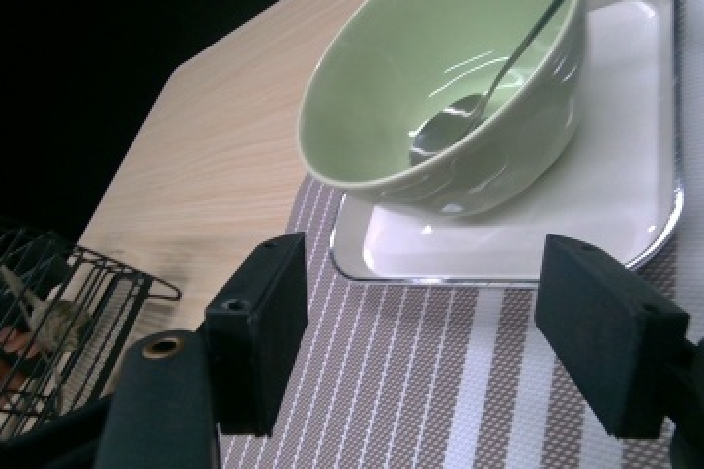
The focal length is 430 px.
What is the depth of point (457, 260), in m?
0.19
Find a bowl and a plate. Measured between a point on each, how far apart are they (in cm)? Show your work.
Bowl: at (418, 52), depth ≈ 21.0 cm
Plate: at (604, 198), depth ≈ 16.0 cm
Offset in the image plane ≈ 9.9 cm
Depth offset = 21.0 - 16.0 = 5.0 cm
Straight-line distance = √(offset in the image plane² + depth offset²) = √(9.9² + 5.0²) = 11.1 cm
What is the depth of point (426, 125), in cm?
21.7
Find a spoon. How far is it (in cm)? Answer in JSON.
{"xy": [449, 125], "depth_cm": 20.7}
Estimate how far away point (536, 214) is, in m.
0.17
